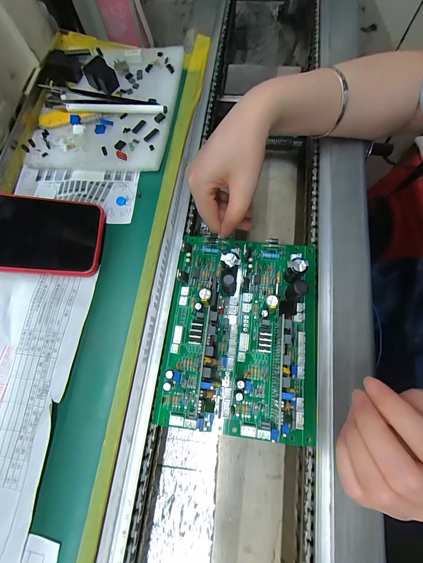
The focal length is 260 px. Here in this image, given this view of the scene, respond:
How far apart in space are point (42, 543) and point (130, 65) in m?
0.48

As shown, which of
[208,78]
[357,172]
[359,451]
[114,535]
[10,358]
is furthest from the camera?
[208,78]

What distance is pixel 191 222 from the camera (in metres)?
0.29

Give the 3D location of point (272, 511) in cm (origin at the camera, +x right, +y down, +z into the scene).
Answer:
(6.6, 25.1, 28.7)

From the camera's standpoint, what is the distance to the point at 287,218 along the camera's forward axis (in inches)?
15.71

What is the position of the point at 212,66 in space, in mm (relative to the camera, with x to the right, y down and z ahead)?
(2, -288, 352)

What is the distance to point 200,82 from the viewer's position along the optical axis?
1.070ft

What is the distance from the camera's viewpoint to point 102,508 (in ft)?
0.64

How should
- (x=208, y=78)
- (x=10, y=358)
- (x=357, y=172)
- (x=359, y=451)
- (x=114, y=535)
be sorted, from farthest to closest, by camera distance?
(x=208, y=78) > (x=357, y=172) > (x=10, y=358) > (x=114, y=535) > (x=359, y=451)

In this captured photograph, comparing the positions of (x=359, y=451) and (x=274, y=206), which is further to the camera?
(x=274, y=206)

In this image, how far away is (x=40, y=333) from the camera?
241 millimetres

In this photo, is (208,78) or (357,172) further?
(208,78)

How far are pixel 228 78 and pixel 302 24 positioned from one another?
6.09 inches

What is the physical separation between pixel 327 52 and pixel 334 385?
2.122 feet

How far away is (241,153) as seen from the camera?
8.73 inches

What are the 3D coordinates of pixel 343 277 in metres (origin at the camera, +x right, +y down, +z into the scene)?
(0.121, -0.004, 0.242)

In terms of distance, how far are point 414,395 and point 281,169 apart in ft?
1.20

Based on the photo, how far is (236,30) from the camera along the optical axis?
1.550 feet

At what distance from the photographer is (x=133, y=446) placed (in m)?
0.21

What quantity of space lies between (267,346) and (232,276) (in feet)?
0.23

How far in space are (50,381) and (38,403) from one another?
2.0 cm

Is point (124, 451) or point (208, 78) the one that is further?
point (208, 78)

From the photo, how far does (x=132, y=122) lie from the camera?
0.983 feet
